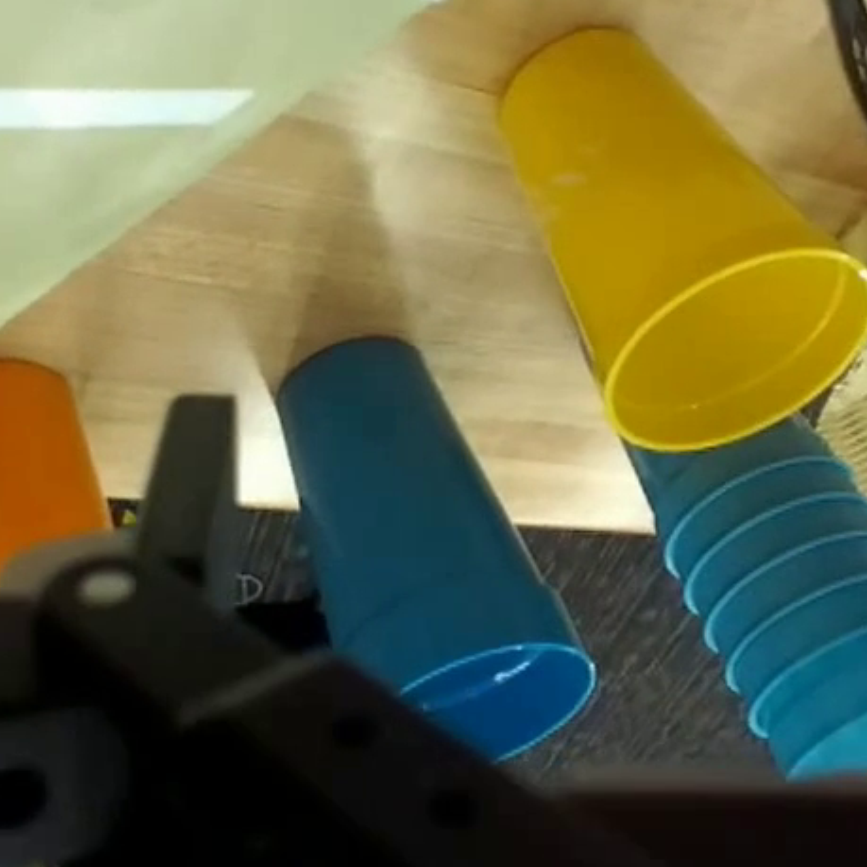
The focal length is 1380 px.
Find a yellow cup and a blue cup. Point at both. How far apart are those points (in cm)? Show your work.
Yellow cup: pixel (656, 208), depth ≈ 40.7 cm
Blue cup: pixel (408, 526), depth ≈ 49.0 cm
Offset in the image plane ≈ 12.8 cm
Depth offset = 49.0 - 40.7 = 8.3 cm
Distance = √(offset in the image plane² + depth offset²) = √(12.8² + 8.3²) = 15.3 cm
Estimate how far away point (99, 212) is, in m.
0.25
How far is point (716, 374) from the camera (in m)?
0.45
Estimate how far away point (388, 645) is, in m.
0.46
